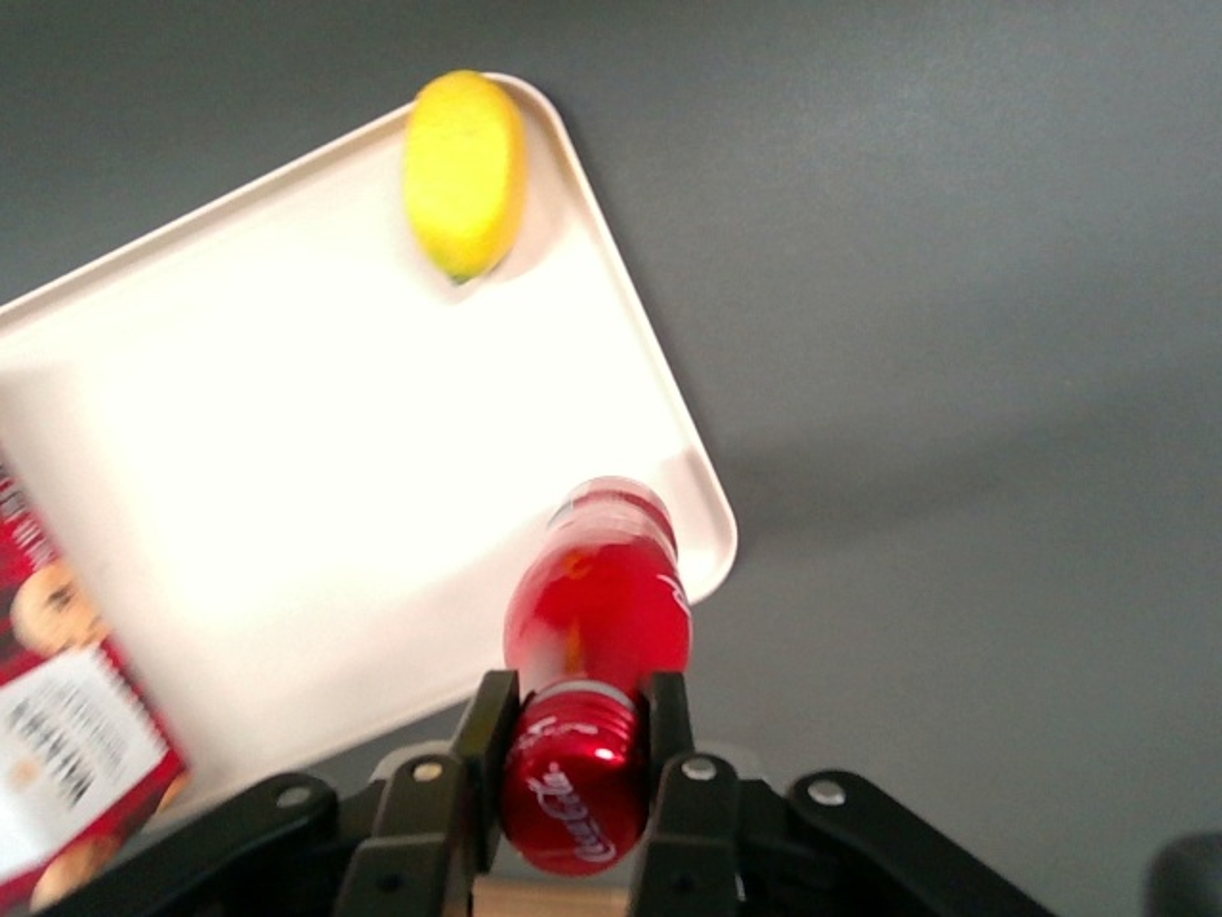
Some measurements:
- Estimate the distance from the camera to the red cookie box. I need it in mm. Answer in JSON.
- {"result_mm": 332}
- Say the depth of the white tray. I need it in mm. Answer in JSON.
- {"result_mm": 365}
